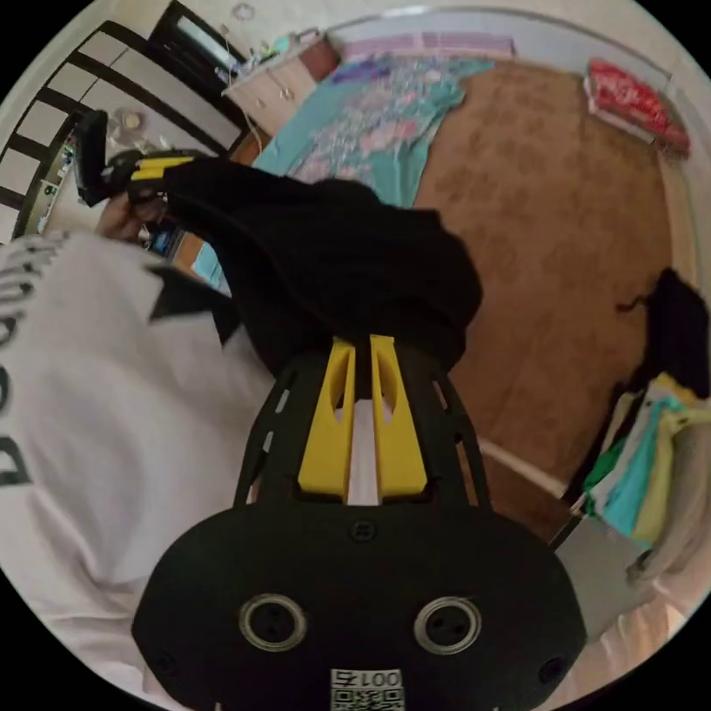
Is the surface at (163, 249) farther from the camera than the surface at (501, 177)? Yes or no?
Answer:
yes
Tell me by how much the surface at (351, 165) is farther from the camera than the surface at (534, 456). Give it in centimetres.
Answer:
That's about 31.6 centimeters.
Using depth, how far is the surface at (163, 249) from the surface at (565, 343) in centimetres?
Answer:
I get 373.7 centimeters.
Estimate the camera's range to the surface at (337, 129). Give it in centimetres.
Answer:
Close to 83.6 centimeters.
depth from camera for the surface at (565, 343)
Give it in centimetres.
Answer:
I'd say 44.4 centimeters.
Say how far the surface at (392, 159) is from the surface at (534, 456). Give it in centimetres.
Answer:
Approximately 99.0 centimeters.
